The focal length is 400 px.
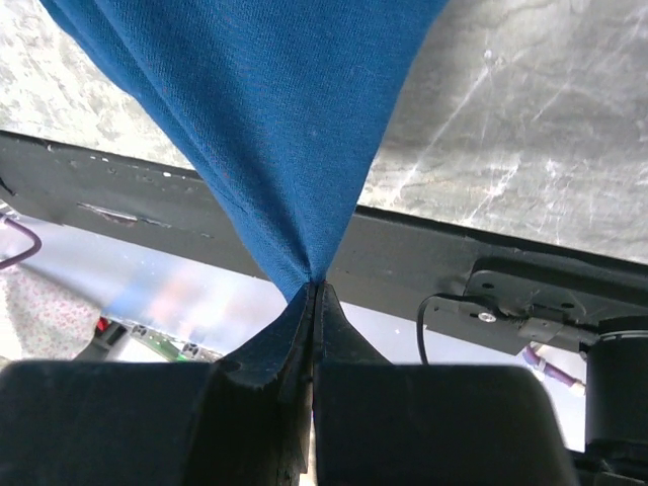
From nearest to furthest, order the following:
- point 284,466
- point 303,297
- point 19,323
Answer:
point 284,466 → point 303,297 → point 19,323

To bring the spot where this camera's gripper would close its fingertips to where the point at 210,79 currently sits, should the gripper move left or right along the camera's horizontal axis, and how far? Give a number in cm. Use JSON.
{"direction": "left", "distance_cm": 3.9}

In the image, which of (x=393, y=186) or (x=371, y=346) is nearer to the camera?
(x=371, y=346)

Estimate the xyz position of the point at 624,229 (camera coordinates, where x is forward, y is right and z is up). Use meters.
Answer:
(0.165, 0.122, 0.005)

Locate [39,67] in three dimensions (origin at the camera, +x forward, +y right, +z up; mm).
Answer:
(214, -159, 94)

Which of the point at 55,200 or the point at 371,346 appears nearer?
the point at 371,346

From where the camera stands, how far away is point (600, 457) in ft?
0.583

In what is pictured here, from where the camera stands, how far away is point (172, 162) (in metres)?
0.246

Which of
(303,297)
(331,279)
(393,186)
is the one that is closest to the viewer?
(303,297)

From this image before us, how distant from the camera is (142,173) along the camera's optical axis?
27.0cm

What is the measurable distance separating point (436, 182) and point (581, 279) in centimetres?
9.2

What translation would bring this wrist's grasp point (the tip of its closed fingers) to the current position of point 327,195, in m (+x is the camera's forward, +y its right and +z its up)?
(-0.009, 0.004, 0.034)

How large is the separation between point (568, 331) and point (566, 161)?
5.14 inches

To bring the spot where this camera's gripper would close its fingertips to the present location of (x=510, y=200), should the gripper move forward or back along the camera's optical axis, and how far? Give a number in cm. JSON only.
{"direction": "forward", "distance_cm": 2.5}

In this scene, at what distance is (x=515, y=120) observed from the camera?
0.142 meters

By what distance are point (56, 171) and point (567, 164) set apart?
1.150ft

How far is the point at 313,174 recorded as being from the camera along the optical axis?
5.48 inches

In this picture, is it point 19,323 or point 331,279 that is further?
point 19,323

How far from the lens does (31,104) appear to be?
250 mm

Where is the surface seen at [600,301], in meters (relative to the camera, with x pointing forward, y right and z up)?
(0.198, 0.135, -0.030)

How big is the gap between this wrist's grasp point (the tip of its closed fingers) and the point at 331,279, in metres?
0.149

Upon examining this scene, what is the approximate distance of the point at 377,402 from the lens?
3.2 centimetres

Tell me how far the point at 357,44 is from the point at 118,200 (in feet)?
0.855

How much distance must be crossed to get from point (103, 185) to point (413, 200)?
9.54 inches

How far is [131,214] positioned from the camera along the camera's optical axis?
0.326 metres

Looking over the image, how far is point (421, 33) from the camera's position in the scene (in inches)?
5.00

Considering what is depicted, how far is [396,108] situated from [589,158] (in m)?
0.073
